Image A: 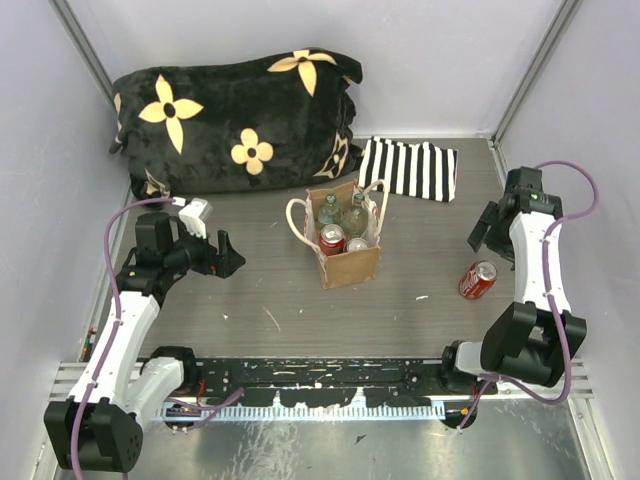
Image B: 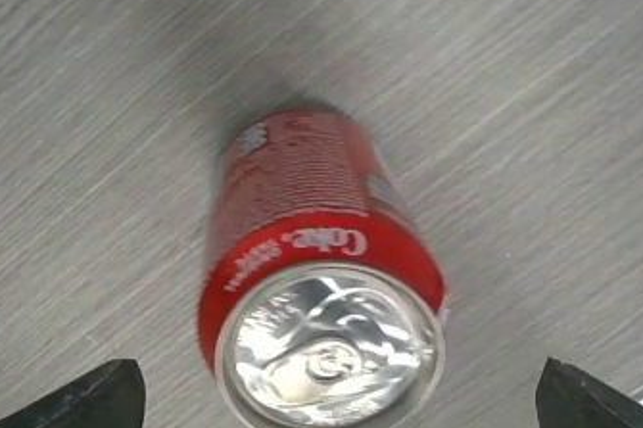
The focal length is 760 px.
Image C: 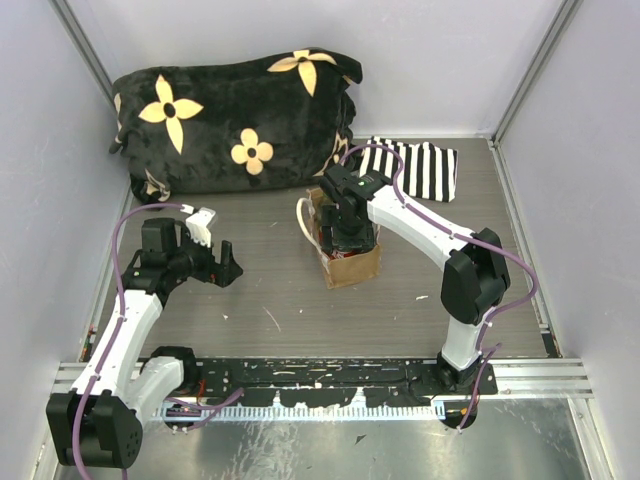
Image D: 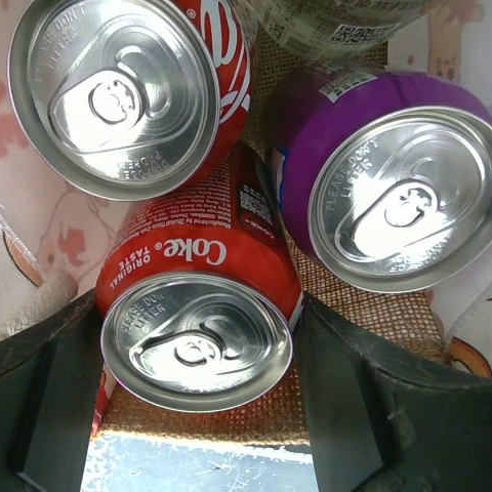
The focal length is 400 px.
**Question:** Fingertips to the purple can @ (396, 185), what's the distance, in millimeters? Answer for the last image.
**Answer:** 76 mm.

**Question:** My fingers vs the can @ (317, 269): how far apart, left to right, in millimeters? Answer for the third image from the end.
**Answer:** 5 mm to the left.

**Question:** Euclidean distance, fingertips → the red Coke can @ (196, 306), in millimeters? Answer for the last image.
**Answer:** 45 mm.

